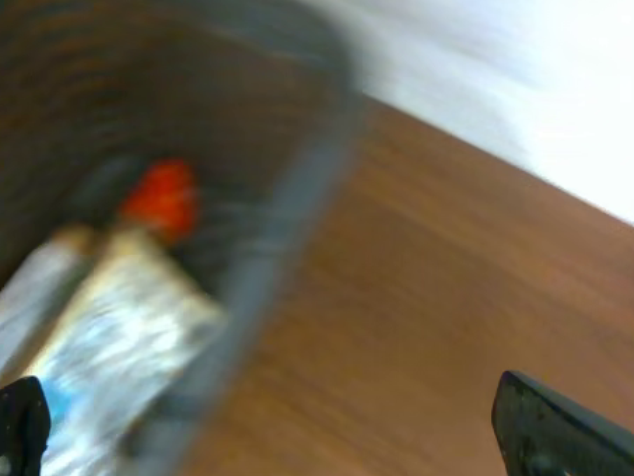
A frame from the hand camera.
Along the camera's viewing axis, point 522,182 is 627 millimetres out.
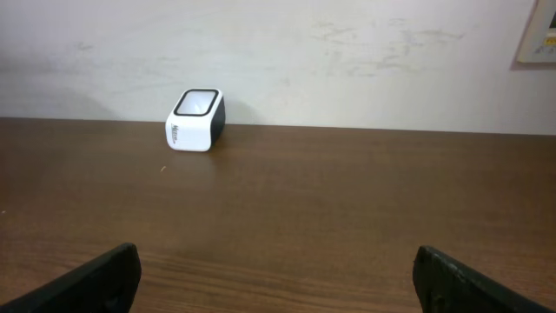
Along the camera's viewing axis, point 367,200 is 398 millimetres out.
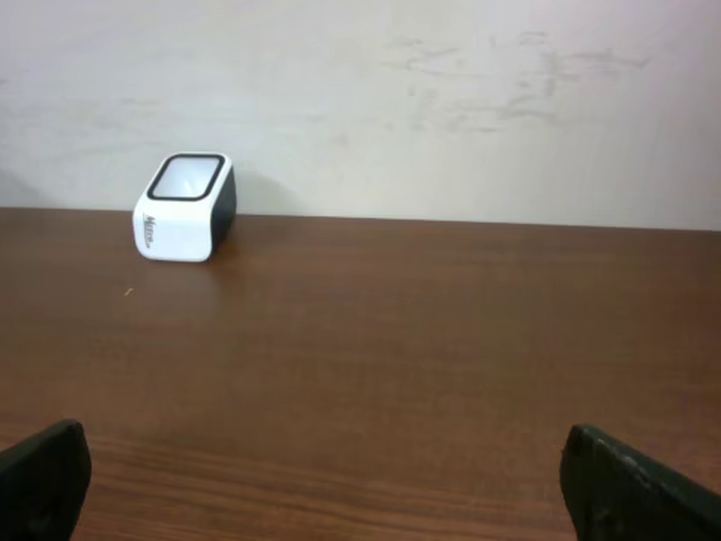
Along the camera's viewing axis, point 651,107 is 541 millimetres out.
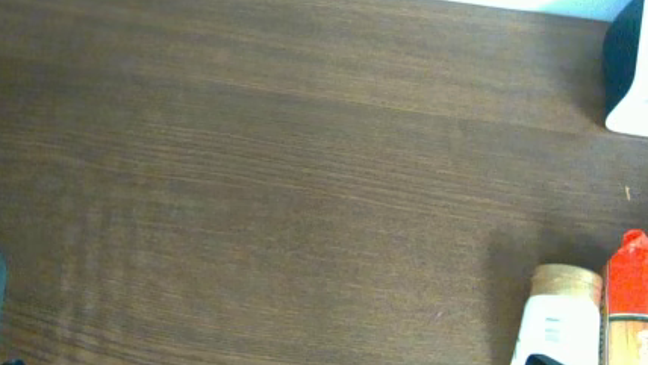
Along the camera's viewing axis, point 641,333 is 361 millimetres out.
